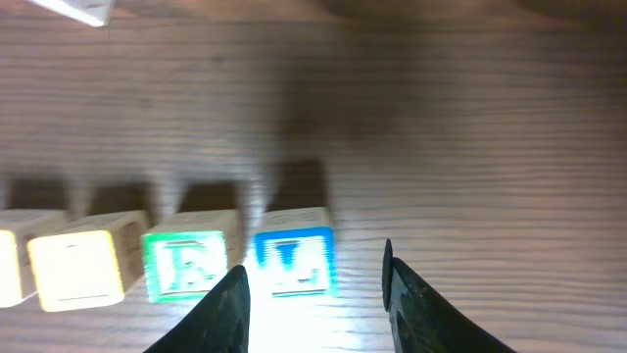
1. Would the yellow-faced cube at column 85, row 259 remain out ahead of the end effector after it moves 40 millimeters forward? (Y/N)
N
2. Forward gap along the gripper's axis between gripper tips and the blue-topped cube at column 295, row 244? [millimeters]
Around 26 millimeters forward.
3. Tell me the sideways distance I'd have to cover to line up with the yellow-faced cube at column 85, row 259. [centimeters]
8.4 centimeters to the left.
